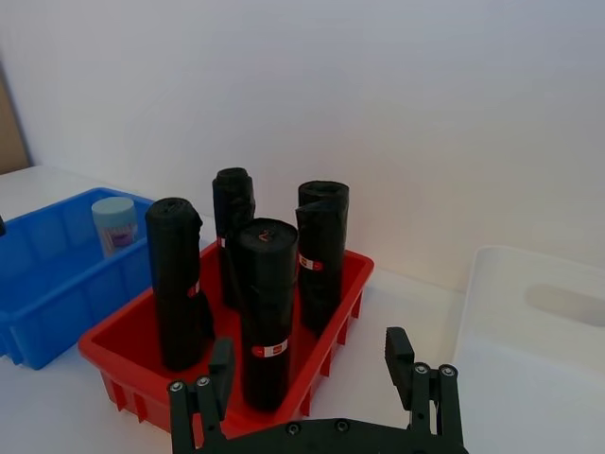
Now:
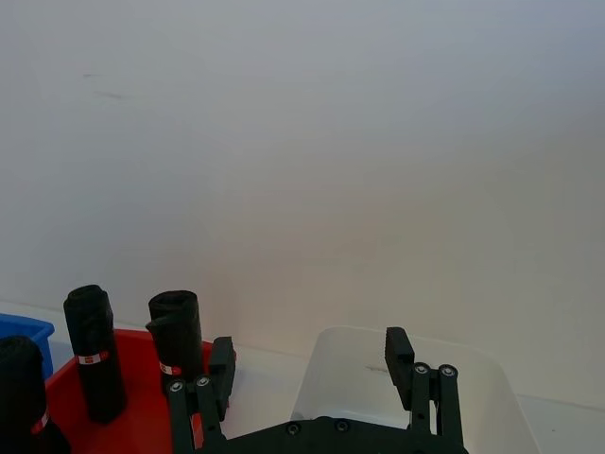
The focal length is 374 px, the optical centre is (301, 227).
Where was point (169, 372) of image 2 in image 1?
[310, 267]
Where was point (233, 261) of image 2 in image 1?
[373, 168]
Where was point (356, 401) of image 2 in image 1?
[507, 335]
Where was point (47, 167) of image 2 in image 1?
[191, 58]
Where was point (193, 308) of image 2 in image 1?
[345, 199]
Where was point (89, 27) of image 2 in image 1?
out of view
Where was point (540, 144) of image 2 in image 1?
out of view
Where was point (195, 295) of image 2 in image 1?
[347, 187]
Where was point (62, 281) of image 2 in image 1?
[196, 179]
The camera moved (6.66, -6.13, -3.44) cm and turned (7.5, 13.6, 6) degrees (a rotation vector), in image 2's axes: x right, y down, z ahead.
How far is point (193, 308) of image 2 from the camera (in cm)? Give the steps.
Match in image 1: (345, 199)
Lens distortion: small
With the camera's turn undone = (345, 199) rotated by (-7.5, -13.6, -6) degrees = (255, 248)
Parallax in x = 255 - 193 = 62 px
Pixels from centre = 255 - 301 = -46 px
Depth = (focal length · move right - pixels from centre · move ahead) / parallax = (374 · 6.66 - (-46) · (-3.44)) / 62 = (2490.84 - 158.24) / 62 = 2332.6 / 62 = 37.6 cm
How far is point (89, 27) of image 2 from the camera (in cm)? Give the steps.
Match in image 1: out of view, so can't triangulate
Estimated depth ≈ 44.9 cm
